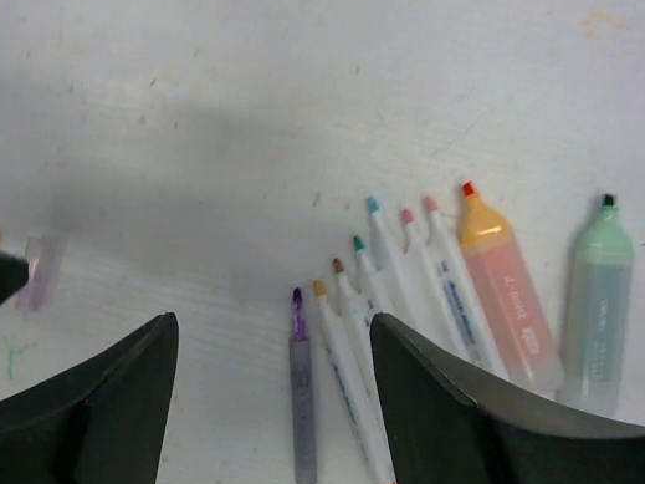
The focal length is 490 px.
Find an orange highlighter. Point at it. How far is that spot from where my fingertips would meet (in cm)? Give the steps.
Where the fingertips would meet: pixel (273, 305), depth ≈ 14.9 cm
Orange highlighter: pixel (501, 279), depth ≈ 22.1 cm
Forward = object depth - fingertip depth = 22.1 - 14.9 = 7.2 cm
Right of the fingertips ≈ 10.2 cm
Down from the fingertips ≈ -0.3 cm
Straight-line distance = √(forward² + right² + down²) = √(7.2² + 10.2² + (-0.3)²) = 12.5 cm
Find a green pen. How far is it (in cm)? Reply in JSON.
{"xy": [604, 251], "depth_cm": 21.6}
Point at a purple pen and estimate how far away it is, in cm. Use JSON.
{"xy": [306, 463], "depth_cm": 25.1}
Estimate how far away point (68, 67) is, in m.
0.249
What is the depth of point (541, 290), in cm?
23.0
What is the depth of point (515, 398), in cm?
8.3
